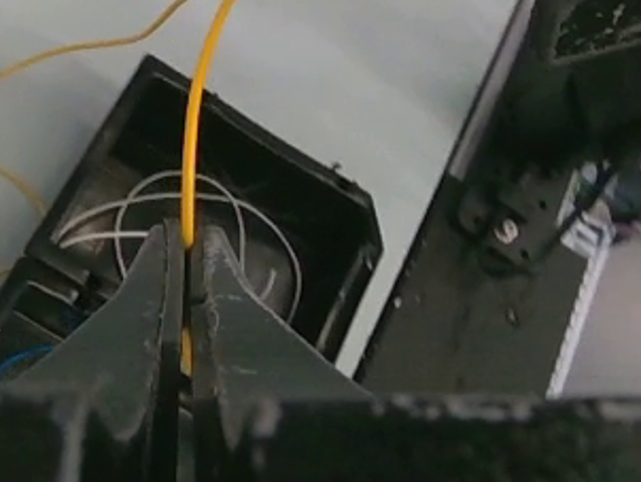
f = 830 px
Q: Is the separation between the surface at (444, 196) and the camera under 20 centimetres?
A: no
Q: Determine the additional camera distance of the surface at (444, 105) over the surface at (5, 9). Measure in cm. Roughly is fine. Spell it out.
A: thirteen centimetres
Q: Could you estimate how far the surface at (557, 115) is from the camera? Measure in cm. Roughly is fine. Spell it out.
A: fifty-five centimetres
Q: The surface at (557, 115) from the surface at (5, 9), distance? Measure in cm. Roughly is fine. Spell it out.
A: thirty-five centimetres
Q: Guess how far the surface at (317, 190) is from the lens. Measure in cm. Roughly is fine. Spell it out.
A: forty-five centimetres
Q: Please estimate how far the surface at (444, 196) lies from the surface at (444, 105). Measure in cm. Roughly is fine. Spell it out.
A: seven centimetres
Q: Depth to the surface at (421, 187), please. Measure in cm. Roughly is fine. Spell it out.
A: fifty-six centimetres
